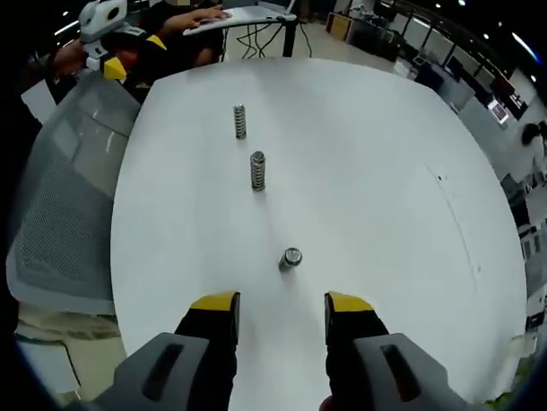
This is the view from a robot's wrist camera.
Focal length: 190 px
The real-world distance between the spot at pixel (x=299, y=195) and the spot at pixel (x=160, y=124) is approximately 290 mm.
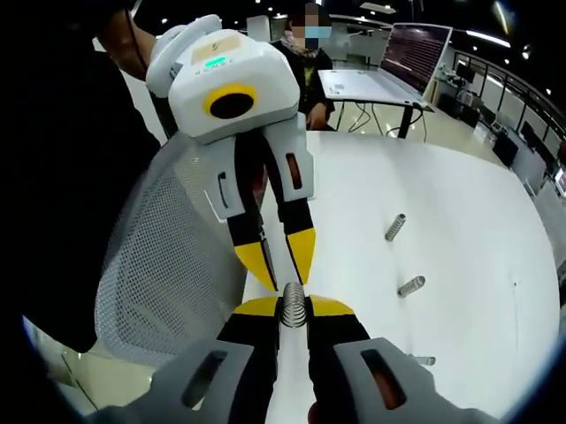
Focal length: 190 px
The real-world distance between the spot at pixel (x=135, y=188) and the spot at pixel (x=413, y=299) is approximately 399 mm.
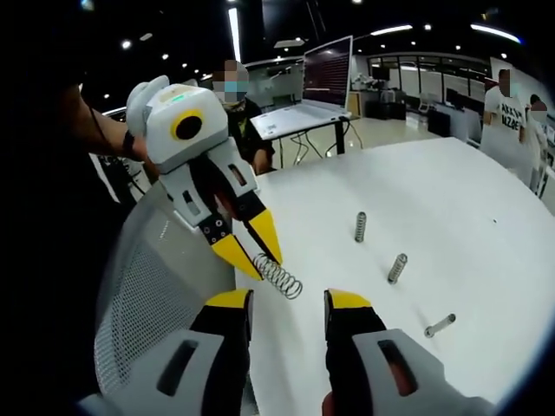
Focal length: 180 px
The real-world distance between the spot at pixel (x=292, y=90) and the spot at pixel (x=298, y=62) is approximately 1032 mm.
